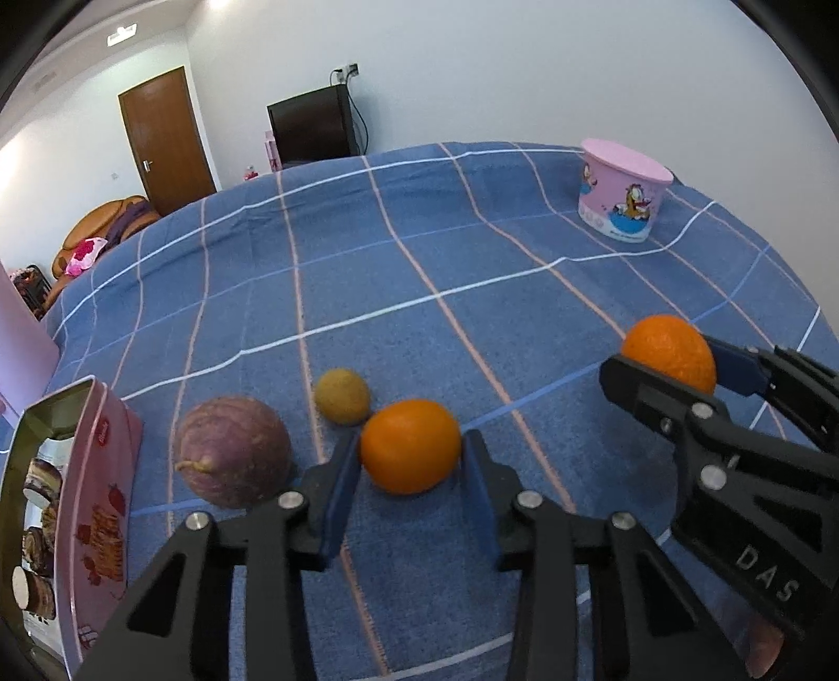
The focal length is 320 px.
Does the pink tin at (622,190) have to move left or right to be centred horizontally in the picture? left
Answer right or left: where is the pink tin at (622,190) relative to the small smooth orange at (409,440) in the photo? right
If the small smooth orange at (409,440) were pushed to the blue cloth at (412,270), would it move closer to the viewer or farther from the viewer? farther
Is the small smooth orange at (409,440) thinner than 0.8 inches across? (yes/no) No
